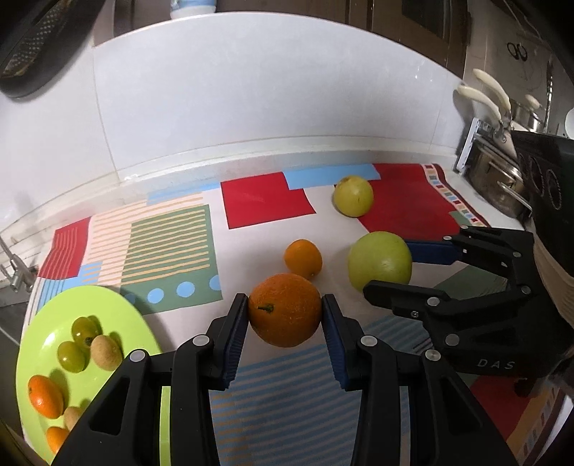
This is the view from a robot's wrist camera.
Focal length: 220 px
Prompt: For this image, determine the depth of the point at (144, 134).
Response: ~21.4 cm.

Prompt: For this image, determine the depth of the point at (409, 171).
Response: ~33.9 cm.

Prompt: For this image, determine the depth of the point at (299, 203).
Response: ~27.1 cm.

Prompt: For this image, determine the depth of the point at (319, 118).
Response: ~28.2 cm.

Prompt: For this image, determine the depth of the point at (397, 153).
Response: ~34.6 cm.

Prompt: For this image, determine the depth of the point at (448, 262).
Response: ~13.4 cm.

